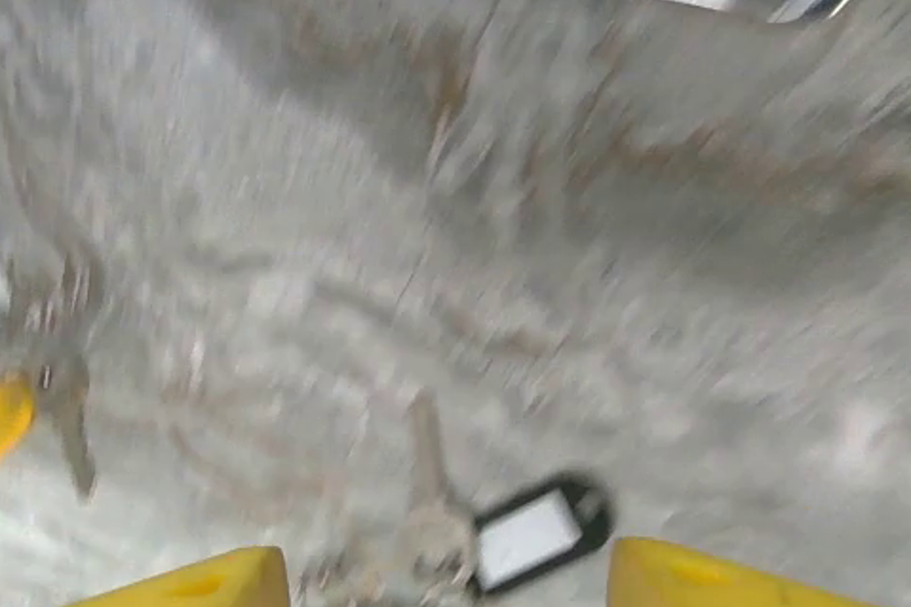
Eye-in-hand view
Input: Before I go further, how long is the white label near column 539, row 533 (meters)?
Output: My estimate is 0.029 m.
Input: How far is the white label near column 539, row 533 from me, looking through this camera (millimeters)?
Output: Approximately 203 mm.
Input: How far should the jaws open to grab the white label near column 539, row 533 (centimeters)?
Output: The white label near column 539, row 533: about 1.5 cm.
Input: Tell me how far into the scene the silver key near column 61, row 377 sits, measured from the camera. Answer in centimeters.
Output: The silver key near column 61, row 377 sits about 27.1 cm away.
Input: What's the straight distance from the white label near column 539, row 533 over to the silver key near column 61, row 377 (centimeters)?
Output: Looks like 18.3 cm.
